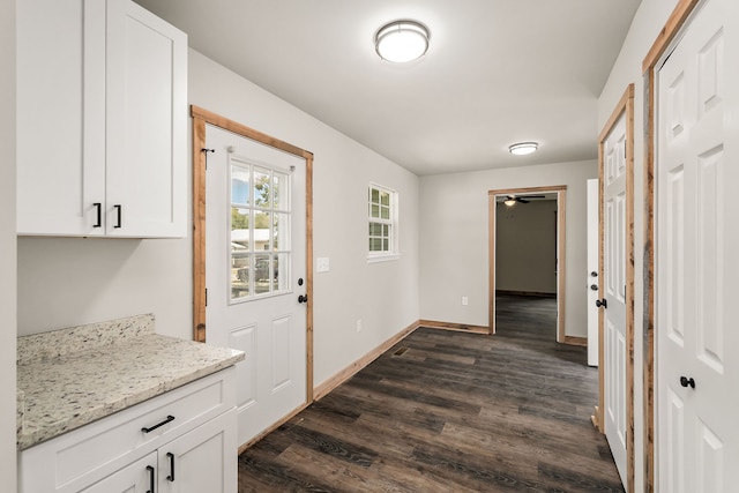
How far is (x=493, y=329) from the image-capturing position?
5.00 meters

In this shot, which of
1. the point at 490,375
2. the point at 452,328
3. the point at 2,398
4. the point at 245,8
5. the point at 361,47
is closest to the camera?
the point at 2,398

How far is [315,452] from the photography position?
2207mm

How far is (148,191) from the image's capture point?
140 cm

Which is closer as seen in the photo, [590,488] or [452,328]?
[590,488]

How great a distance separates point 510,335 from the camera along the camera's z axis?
16.1ft

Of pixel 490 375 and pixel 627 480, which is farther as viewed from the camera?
pixel 490 375

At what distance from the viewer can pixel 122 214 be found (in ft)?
4.27

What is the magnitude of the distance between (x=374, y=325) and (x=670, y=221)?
3.10 m

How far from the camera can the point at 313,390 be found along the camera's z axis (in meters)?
2.91

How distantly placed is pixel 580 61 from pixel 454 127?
1264 millimetres

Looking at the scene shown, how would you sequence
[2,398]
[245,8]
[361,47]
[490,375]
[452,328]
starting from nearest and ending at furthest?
[2,398]
[245,8]
[361,47]
[490,375]
[452,328]

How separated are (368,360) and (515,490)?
210cm

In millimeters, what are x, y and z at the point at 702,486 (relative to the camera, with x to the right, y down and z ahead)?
(956, 689, 1015)

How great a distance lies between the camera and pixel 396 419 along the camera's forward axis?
8.52 ft

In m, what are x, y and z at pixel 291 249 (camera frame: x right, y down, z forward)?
(-0.59, 0.03, 2.68)

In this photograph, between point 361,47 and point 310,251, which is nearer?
point 361,47

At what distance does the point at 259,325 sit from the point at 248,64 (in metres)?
1.64

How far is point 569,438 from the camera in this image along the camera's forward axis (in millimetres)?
2342

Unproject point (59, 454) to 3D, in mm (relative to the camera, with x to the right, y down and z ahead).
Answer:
(-806, 541, 920)

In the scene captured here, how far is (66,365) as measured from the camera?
1298 mm

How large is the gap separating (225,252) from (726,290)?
85.9 inches

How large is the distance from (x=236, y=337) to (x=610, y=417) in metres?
2.39
